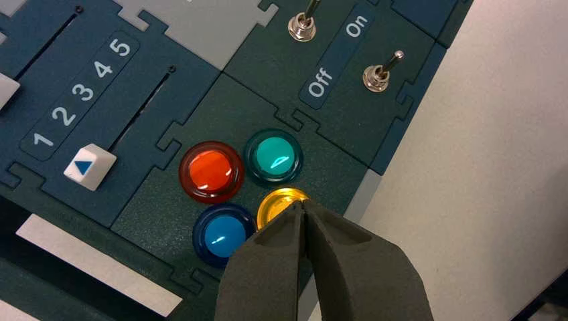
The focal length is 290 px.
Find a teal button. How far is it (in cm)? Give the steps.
Pixel: (272, 154)
Edge pixels: (244, 156), (302, 156)
Span in the image = 302 − 244 = 58 px
True span ≈ 3.1 cm
Distance from the camera = focal length × true span ÷ span in the image = 290 × 3.1 ÷ 58 = 15.5 cm
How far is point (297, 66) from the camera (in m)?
0.168
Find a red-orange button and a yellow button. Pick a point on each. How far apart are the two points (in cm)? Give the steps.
Red-orange button: pixel (211, 171), depth ≈ 14.3 cm
Yellow button: pixel (275, 204), depth ≈ 15.3 cm
Gap in the image plane ≈ 3.6 cm
Depth gap = 15.3 − 14.3 = 1.0 cm
Distance = √(gap in the image plane² + depth gap²) = √(3.6² + 1.0²) = 3.7 cm
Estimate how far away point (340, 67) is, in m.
0.172
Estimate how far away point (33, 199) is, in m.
0.134
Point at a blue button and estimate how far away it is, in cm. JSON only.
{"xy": [225, 235], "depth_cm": 14.2}
